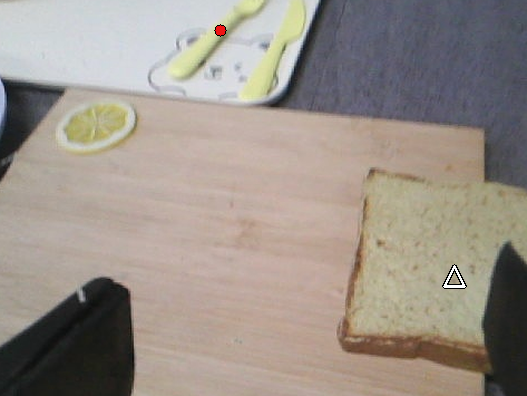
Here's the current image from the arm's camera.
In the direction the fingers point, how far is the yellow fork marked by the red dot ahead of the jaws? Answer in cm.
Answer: Around 40.7 cm.
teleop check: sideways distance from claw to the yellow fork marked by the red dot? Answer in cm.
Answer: Left: 7.3 cm.
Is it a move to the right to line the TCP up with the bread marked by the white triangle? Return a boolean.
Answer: True
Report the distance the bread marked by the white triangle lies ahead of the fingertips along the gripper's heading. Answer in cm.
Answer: Around 15.8 cm.
